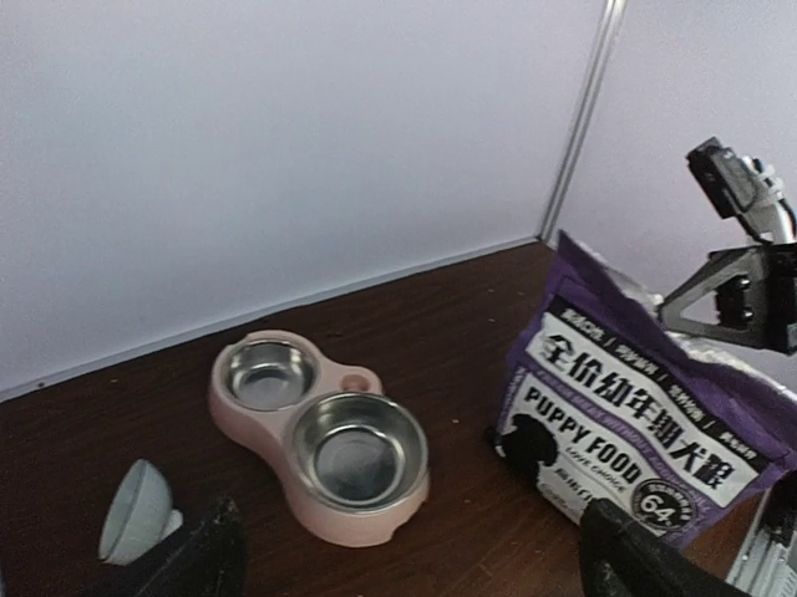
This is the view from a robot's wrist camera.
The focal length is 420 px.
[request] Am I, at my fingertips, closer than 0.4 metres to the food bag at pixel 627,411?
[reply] Yes
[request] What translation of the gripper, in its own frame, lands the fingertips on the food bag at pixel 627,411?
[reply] 0.177 metres to the right, 0.116 metres down, 0.187 metres forward
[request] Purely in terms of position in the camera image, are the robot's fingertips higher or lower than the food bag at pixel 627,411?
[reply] Lower
